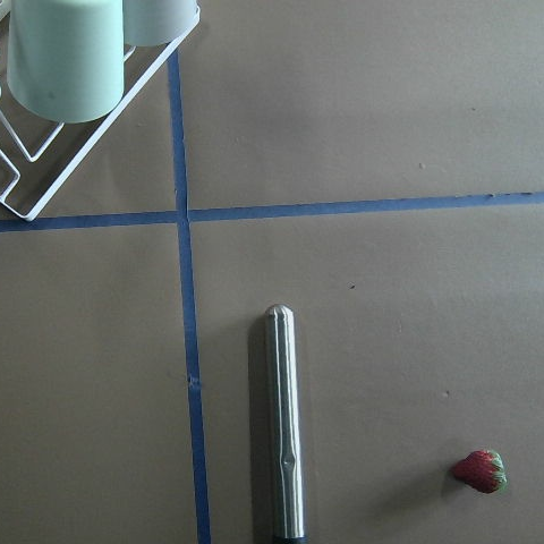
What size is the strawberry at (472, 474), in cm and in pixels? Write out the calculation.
Actual size ≈ 3.5 cm
Edge pixels: (456, 478), (502, 467)
Size in the image = sqrt((502 - 456)^2 + (478 - 467)^2) = 47 px
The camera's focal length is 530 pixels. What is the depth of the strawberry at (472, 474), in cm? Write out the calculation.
Distance from the camera = focal length * actual size / size in the image = 530 * 3.5 / 47 = 39.5 cm
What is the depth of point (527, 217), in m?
0.449
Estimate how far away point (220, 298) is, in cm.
42.4
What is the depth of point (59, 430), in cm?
40.4
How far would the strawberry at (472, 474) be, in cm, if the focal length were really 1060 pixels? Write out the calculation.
Distance from the camera = focal length * actual size / size in the image = 1060 * 3.5 / 47 = 78.9 cm
